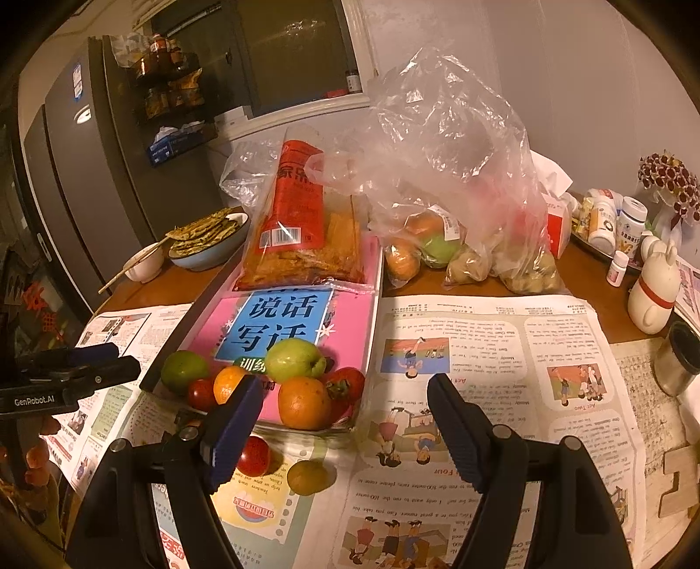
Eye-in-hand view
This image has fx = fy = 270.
[request] The spot at pixel (422, 303) or the tomato at (254, 455), farther from camera?
a: the spot at pixel (422, 303) b: the tomato at (254, 455)
[reply] a: the spot at pixel (422, 303)
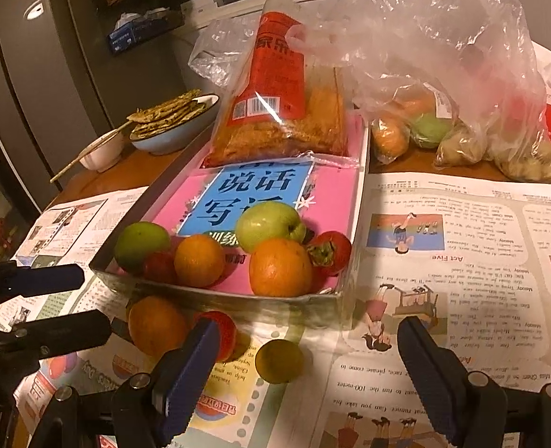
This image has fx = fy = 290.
[request] The small yellow-green fruit at (279, 360) or the spot at pixel (445, 67), farther from camera?
a: the spot at pixel (445, 67) b: the small yellow-green fruit at (279, 360)
[reply] a: the spot at pixel (445, 67)
